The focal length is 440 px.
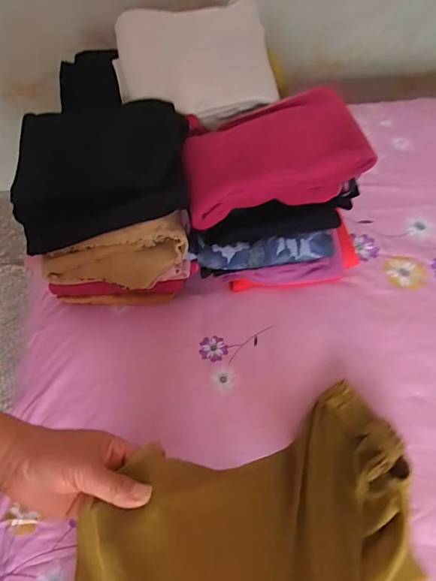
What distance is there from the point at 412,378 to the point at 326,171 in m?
0.34

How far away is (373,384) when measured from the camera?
67.2 cm

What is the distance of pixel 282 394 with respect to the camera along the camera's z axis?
66.3 centimetres

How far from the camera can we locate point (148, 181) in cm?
60.2

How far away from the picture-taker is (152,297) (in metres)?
0.74

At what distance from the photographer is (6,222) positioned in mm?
1424

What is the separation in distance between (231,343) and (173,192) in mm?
260

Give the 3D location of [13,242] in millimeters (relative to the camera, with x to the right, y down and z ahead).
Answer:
(-642, -153, 1394)

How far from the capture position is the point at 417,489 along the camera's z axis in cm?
60.0

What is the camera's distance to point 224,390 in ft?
2.20

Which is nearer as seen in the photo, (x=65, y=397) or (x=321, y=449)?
(x=321, y=449)

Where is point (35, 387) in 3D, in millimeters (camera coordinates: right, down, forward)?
(-284, 152, 691)

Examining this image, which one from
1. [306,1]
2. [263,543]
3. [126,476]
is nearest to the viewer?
[126,476]

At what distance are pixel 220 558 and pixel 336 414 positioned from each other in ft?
1.01

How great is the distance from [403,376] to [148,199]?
0.46 m

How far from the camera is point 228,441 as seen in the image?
2.096ft

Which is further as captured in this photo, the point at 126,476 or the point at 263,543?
the point at 263,543

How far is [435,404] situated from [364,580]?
0.28m

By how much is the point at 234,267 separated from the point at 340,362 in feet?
0.73

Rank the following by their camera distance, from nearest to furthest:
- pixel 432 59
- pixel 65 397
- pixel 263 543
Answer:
pixel 263 543 < pixel 65 397 < pixel 432 59

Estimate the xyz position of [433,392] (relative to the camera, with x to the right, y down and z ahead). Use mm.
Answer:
(321, 153, 661)

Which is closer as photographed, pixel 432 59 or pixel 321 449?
pixel 321 449

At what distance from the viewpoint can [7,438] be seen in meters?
0.35
